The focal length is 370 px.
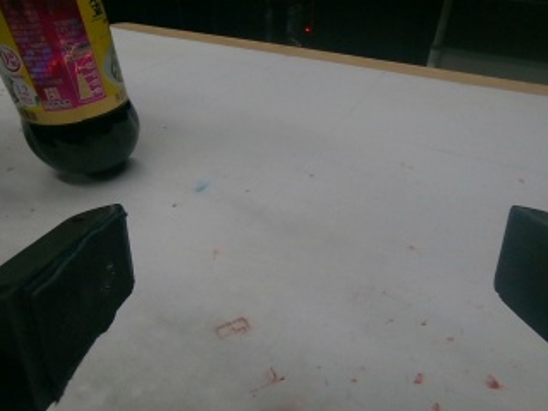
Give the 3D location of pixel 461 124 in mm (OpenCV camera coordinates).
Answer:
(158, -69, 309)

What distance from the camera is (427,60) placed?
150.9 centimetres

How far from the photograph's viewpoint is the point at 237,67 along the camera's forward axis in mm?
418

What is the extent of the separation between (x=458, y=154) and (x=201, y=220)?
190mm

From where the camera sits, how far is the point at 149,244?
0.199 m

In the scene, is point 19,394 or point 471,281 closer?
point 19,394

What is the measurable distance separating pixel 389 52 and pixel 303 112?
60.17 inches

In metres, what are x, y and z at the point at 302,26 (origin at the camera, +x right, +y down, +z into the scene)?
(0.144, -0.908, 1.877)

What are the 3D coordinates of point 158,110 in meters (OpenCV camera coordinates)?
(-0.102, -0.084, 0.330)

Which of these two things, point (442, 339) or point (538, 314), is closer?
point (538, 314)

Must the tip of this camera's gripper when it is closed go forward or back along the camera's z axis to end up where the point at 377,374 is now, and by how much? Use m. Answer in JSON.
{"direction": "forward", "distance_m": 0.029}

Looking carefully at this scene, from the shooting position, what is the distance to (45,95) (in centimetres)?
20.0

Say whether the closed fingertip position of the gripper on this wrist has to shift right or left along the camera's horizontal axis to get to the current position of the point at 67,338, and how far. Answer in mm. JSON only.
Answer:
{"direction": "left", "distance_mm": 47}

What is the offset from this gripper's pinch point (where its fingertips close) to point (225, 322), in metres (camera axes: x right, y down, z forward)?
(-0.032, 0.044, 0.048)

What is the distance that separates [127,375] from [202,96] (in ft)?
0.889

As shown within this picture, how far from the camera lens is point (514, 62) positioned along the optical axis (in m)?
1.362

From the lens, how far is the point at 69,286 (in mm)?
65

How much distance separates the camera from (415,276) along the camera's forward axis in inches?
7.05

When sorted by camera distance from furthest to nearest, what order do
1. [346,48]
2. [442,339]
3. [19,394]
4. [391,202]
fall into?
[346,48] > [391,202] > [442,339] > [19,394]

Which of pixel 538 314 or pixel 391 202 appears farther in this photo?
pixel 391 202

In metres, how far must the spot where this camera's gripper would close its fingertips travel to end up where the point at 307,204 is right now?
0.112

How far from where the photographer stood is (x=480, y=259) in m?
0.187

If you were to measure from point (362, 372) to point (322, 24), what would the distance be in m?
2.015

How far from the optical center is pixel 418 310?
163mm

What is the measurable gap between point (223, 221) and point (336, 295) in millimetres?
78

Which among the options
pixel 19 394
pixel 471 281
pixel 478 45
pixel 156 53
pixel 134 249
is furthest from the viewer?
pixel 478 45

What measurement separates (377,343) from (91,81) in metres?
0.198
